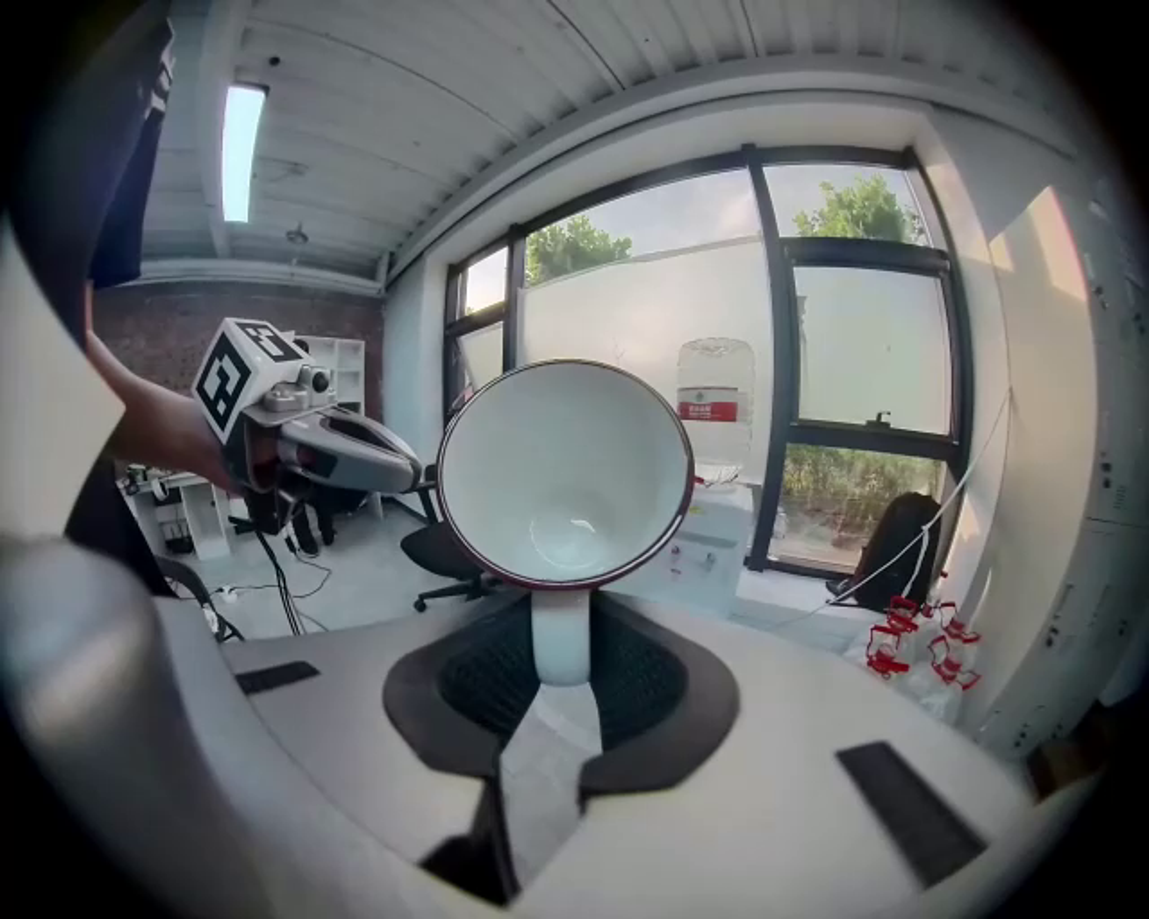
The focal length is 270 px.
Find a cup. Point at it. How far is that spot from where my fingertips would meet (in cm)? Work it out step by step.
Where the fingertips would meet: pixel (558, 582), depth ~ 10.7 cm
Cup: pixel (562, 476), depth ~ 10.6 cm
Ahead = object depth - fingertip depth = 10.6 - 10.7 = -0.1 cm
Right of the fingertips ~ 0.2 cm
Down from the fingertips ~ -4.4 cm
Straight-line distance = sqrt(ahead**2 + right**2 + down**2) = sqrt((-0.1)**2 + 0.2**2 + (-4.4)**2) = 4.4 cm
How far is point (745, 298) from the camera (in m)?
1.094
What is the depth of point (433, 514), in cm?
142.3
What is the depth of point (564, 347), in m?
1.773
